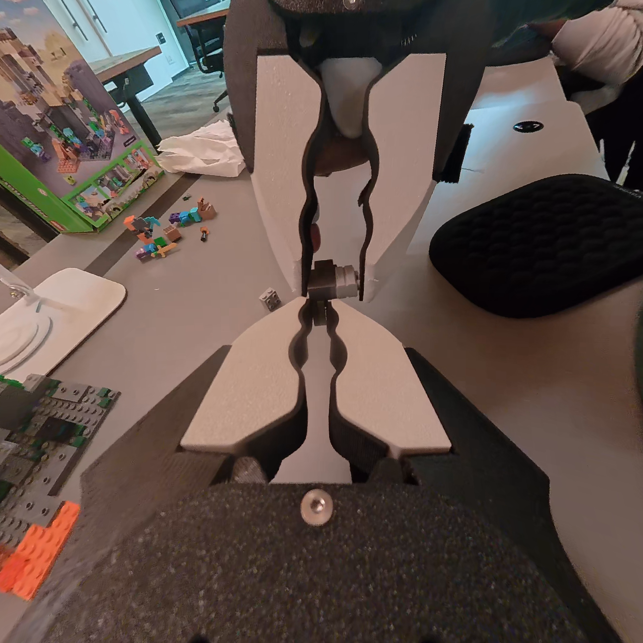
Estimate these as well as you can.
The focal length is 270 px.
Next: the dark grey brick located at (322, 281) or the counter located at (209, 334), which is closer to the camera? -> The dark grey brick is closer to the camera.
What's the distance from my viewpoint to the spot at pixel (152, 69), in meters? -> About 4.247 m from the camera.
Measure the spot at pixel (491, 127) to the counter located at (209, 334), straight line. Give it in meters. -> Close to 0.473 m.
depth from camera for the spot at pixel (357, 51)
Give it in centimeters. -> It's 10.8 cm away.
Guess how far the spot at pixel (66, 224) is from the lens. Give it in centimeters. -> It's about 43.3 cm away.
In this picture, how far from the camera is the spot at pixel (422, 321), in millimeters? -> Somewhere near 226 mm.
